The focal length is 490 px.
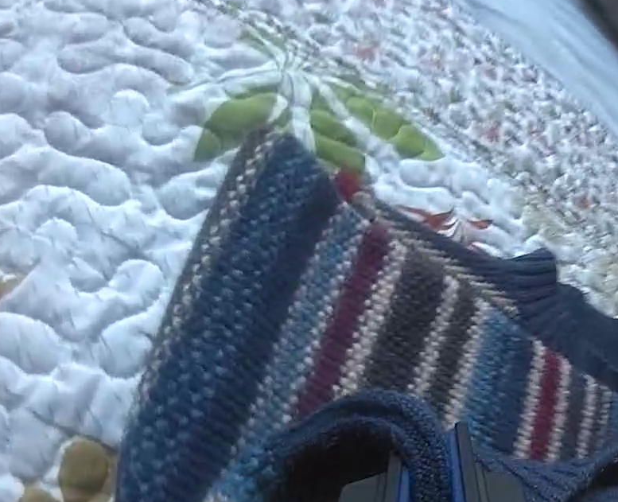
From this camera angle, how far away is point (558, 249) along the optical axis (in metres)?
0.30

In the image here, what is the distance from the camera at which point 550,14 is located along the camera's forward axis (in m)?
0.45

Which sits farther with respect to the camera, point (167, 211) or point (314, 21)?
point (314, 21)

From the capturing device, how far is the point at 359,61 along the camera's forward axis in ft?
0.89

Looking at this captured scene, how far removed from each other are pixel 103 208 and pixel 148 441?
0.09 m

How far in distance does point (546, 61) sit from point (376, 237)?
33.1cm

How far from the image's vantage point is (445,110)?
29.2 cm

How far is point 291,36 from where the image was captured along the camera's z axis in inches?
9.92

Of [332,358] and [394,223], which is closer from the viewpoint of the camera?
[332,358]

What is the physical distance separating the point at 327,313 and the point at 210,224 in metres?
0.05

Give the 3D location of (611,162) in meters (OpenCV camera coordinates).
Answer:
(0.272, -0.090, 0.384)

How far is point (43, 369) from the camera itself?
139mm

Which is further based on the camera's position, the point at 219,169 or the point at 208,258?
the point at 219,169

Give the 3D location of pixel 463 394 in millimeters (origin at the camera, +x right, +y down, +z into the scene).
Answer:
(59, 56, 178)

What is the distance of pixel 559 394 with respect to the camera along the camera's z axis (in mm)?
205

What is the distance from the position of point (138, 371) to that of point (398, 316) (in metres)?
0.10

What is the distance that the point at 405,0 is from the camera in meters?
0.33
